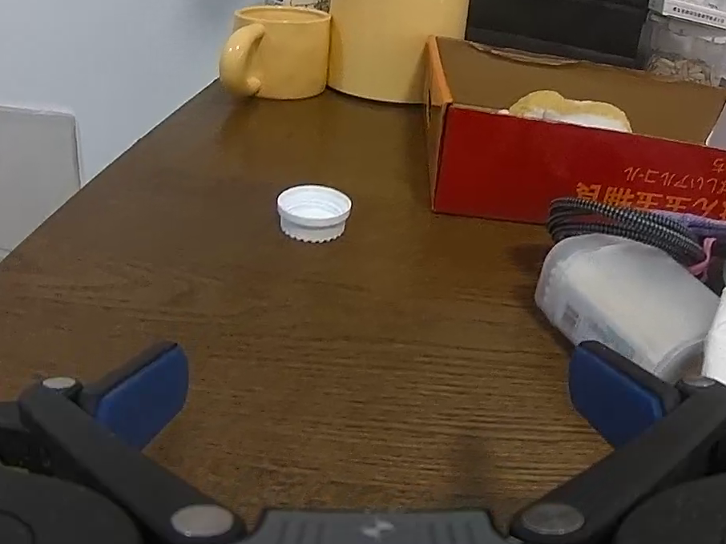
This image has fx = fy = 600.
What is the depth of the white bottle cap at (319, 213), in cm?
32.8
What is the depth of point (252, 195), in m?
0.373
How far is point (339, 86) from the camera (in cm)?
58.4
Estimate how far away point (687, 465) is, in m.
0.072
